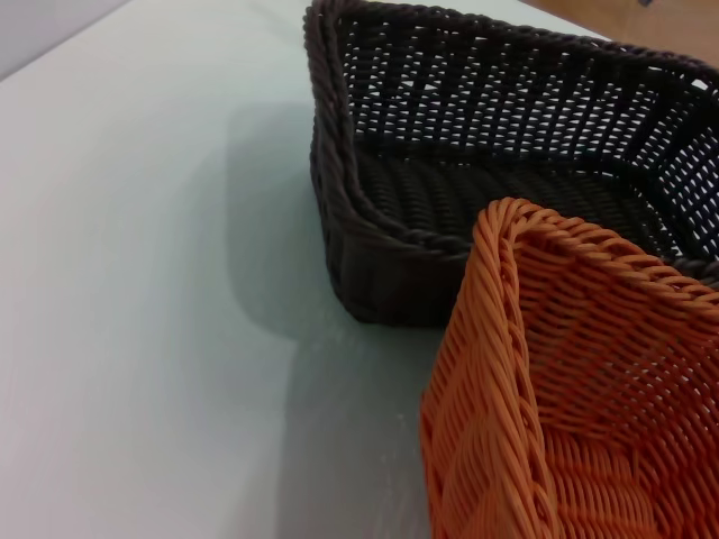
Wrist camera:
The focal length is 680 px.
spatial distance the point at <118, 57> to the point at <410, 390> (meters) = 0.360
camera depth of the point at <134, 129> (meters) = 0.501
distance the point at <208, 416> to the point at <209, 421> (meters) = 0.004
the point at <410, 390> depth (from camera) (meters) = 0.405
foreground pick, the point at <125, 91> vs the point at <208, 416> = point at <208, 416>
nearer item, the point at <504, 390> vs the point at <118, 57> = point at <504, 390>
